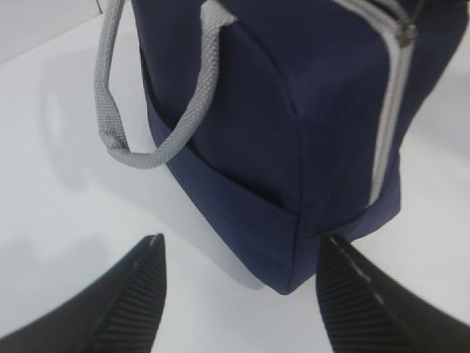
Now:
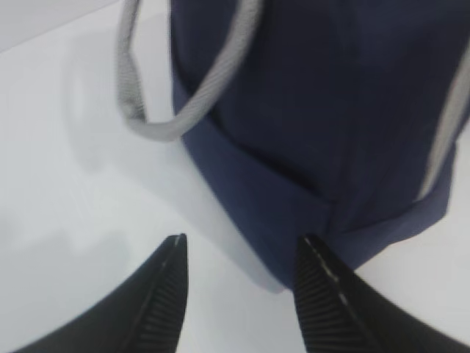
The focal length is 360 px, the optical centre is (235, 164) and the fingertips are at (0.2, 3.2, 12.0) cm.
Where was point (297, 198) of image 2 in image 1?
[268, 214]
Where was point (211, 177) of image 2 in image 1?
[191, 192]
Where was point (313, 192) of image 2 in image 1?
[280, 206]
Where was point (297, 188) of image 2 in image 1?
[267, 206]
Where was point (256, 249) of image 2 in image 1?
[236, 253]
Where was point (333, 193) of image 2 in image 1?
[296, 210]
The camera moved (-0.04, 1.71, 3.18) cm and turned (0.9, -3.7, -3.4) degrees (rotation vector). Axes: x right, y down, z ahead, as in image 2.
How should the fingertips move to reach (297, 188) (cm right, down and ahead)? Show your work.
Match in image 1: (267, 206)
Lens distortion: small
With the camera's turn undone = (267, 206) rotated by (-0.9, 3.7, 3.4) degrees = (288, 215)
Shift in y = 215 - 188 = 27 px
Pixels from centre = 215 - 164 = 51 px
Depth = (focal length * move down - pixels from centre * move ahead) / shift = (360 * 1.71 - 51 * 3.18) / 27 = (615.6 - 162.18) / 27 = 453.42 / 27 = 16.8 cm
Right of the camera = (x - centre x) * depth / focal length = (297 - 235) * 16.8 / 360 = 2.9 cm
Down from the camera = (y - centre y) * depth / focal length = (188 - 164) * 16.8 / 360 = 1.1 cm
Offset = (right, down, depth) - fingertips = (2.9, 1.1, 16.8) - (0.2, 3.2, 12.0) = (2.7, -2.1, 4.8) cm
Between the fingers? no
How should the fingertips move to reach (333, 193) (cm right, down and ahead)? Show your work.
Match in image 1: (296, 210)
Lens distortion: small
With the camera's turn undone = (296, 210) rotated by (-0.9, 3.7, 3.4) degrees = (317, 221)
Shift in y = 221 - 193 = 28 px
Pixels from centre = 221 - 164 = 57 px
Depth = (focal length * move down - pixels from centre * move ahead) / shift = (360 * 1.71 - 57 * 3.18) / 28 = (615.6 - 181.26) / 28 = 434.34 / 28 = 15.5 cm
Right of the camera = (x - centre x) * depth / focal length = (333 - 235) * 15.5 / 360 = 4.2 cm
Down from the camera = (y - centre y) * depth / focal length = (193 - 164) * 15.5 / 360 = 1.2 cm
Offset = (right, down, depth) - fingertips = (4.2, 1.2, 15.5) - (0.2, 3.2, 12.0) = (4.0, -2.0, 3.5) cm
Between the fingers? no
